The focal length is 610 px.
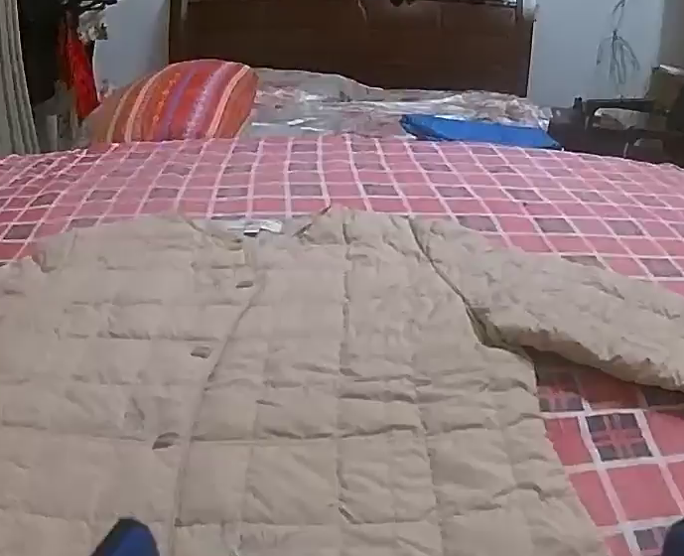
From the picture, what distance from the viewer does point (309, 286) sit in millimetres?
605

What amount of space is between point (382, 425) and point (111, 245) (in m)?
0.448

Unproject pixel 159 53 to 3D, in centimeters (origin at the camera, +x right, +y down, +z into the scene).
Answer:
(-113.3, -139.2, 348.9)

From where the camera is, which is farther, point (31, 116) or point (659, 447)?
point (31, 116)

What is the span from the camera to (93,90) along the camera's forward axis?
2812 millimetres

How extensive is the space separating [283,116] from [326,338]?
2355 mm

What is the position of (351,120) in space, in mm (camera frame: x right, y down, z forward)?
(35, -716, 2736)

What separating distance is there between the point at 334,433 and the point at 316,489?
5.4 centimetres

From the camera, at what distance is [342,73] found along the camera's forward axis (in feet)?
11.381

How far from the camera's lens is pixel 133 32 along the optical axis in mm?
3392

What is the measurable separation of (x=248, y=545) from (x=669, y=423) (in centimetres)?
34.9

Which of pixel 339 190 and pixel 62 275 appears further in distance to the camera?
pixel 339 190

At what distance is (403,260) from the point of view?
647 millimetres

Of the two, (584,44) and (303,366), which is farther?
(584,44)

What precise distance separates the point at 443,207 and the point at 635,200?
363mm

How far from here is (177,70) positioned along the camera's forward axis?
89.08 inches

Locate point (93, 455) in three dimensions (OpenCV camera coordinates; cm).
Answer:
(-18.0, 12.1, 40.2)

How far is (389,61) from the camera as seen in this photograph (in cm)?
341.7

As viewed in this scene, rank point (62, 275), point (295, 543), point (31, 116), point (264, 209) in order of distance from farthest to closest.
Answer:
point (31, 116) → point (264, 209) → point (62, 275) → point (295, 543)

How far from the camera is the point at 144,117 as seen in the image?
1.989m

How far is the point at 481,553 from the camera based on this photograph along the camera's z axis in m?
0.324

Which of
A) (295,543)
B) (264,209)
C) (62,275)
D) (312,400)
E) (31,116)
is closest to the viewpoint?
(295,543)

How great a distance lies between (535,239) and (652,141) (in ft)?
7.991
